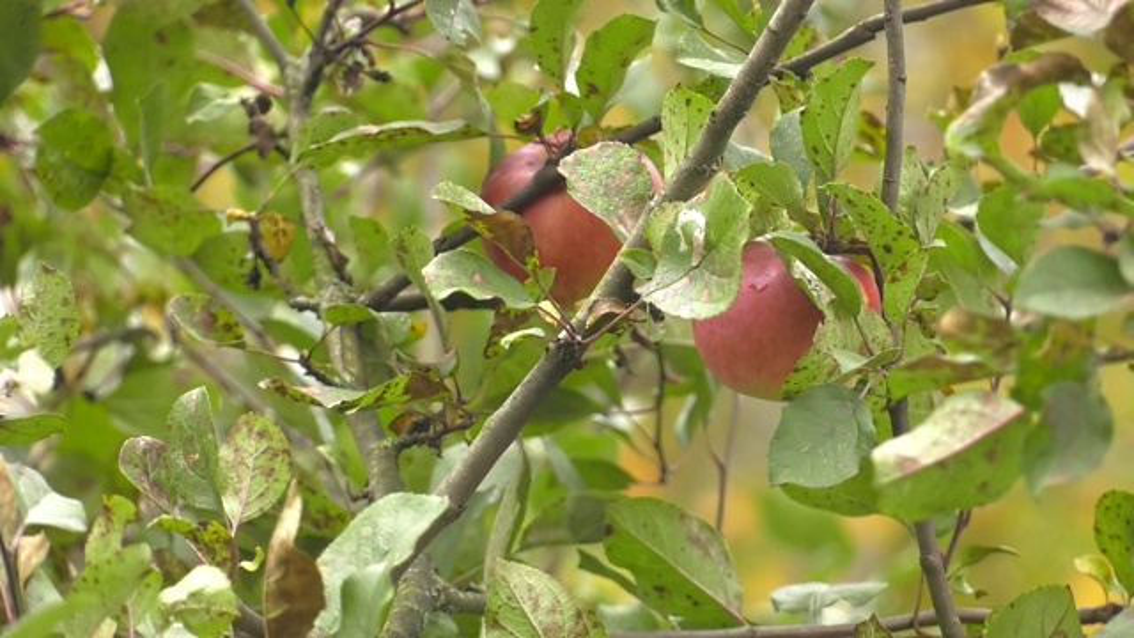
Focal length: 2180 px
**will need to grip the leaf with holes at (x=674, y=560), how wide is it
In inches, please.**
Approximately 1.6 in.

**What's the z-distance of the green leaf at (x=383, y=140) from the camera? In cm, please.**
Roughly 89.3 cm.

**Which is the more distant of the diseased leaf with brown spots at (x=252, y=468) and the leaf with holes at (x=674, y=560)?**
The leaf with holes, by depth.

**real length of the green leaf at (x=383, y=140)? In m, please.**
Best guess, 0.077 m.

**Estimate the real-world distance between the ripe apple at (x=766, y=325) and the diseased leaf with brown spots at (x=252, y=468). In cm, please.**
20.7 cm or so.

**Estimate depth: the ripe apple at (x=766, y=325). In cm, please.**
I'd estimate 84.1 cm.

